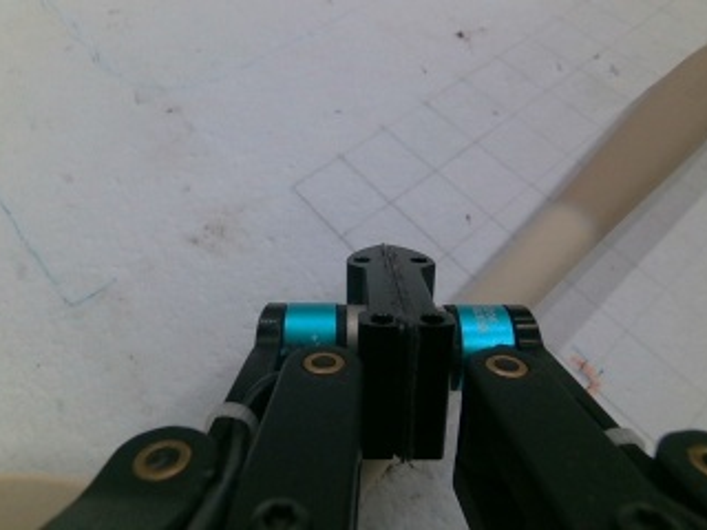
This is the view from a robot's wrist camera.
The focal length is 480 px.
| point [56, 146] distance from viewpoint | 15.4 cm |
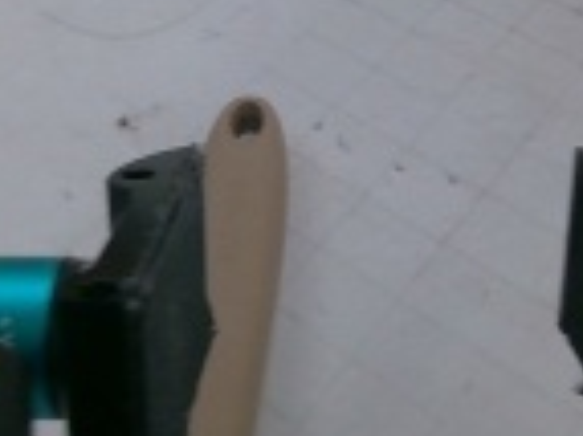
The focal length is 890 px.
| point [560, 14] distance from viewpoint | 26.8 cm |
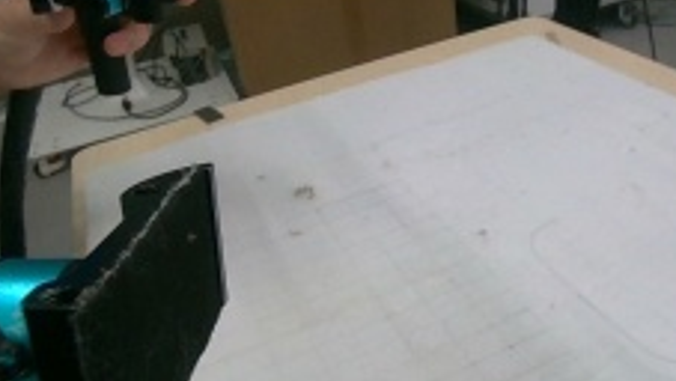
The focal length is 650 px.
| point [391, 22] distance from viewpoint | 220.3 cm |
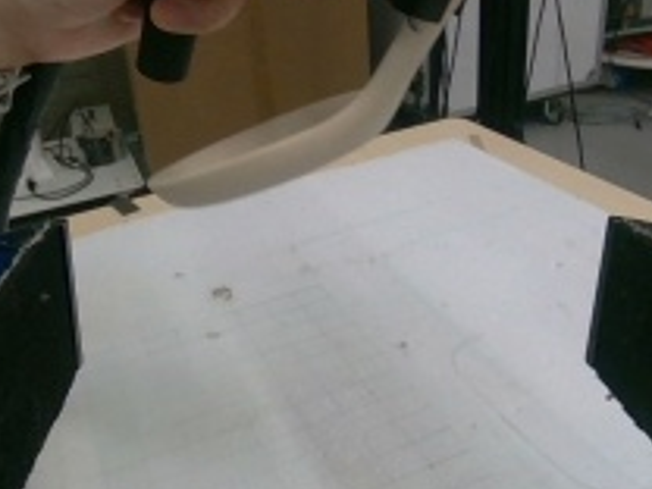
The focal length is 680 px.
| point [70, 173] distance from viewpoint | 237.7 cm |
